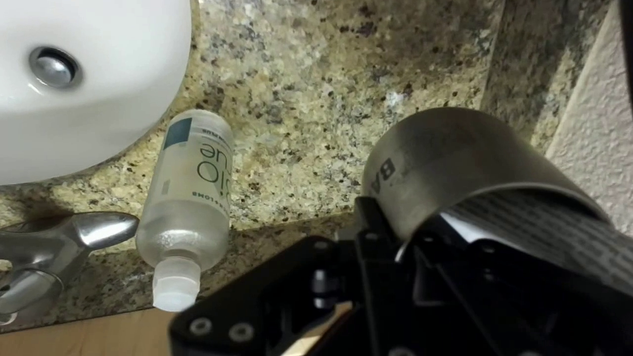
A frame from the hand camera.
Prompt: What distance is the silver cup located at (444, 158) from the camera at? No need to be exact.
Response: About 6in

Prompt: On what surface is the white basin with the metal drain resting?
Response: The white basin is on a speckled stone countertop.

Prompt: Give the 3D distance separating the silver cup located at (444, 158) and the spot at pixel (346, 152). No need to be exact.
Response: About 9in

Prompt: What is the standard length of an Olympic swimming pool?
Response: 50 metres

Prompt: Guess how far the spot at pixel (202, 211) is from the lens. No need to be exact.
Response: About 9in

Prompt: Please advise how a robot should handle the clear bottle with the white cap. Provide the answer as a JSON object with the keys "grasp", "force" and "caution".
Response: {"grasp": "Close the jaws around the sides of the bottle's body", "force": "Gentle but firm", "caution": "Avoid squeezing hard or twisting the cap, in case there is liquid inside"}

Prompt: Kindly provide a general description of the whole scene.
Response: The photo shows a speckled stone countertop with part of a white sink and a metal faucet on the left. A clear bottle with a white cap lies near the faucet, while a black gripper is close to a silver cylindrical container on the right. A textured, light-coloured wall is visible at the right edge.

